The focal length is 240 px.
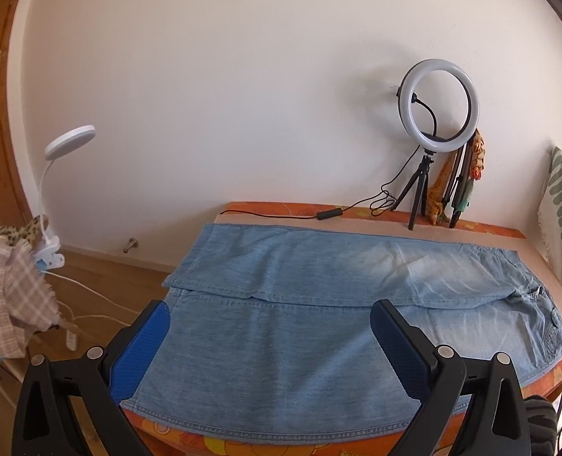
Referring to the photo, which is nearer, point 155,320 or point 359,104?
point 155,320

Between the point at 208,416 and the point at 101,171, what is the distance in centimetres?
81.8

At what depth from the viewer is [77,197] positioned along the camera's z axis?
713mm

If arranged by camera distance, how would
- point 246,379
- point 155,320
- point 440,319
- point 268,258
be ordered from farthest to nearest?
1. point 268,258
2. point 440,319
3. point 246,379
4. point 155,320

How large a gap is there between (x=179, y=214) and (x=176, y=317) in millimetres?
475

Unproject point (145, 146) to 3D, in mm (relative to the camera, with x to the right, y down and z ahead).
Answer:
(-398, -245, 599)

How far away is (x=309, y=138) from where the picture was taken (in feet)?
1.85

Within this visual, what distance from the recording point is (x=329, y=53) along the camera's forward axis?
1.467ft

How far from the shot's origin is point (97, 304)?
2.210ft

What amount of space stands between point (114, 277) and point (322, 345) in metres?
0.90

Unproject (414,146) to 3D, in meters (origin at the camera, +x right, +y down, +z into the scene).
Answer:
(0.351, -0.213, 0.537)

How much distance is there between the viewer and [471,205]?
63.0 centimetres

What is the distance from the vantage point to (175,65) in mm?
472

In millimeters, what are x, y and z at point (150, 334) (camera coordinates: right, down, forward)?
(-52, 43, 79)

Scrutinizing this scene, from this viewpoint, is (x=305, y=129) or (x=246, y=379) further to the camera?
(x=305, y=129)

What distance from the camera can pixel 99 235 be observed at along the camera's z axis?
2.670ft

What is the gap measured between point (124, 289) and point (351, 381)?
854mm

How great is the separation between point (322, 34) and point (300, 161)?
33.9 centimetres

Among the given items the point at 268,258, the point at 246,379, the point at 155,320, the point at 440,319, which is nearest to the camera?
the point at 155,320

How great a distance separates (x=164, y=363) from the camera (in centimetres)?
25.1

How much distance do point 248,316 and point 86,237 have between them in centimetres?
98.1

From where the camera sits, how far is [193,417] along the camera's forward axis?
19.3 cm

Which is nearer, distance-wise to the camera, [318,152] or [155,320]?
[155,320]
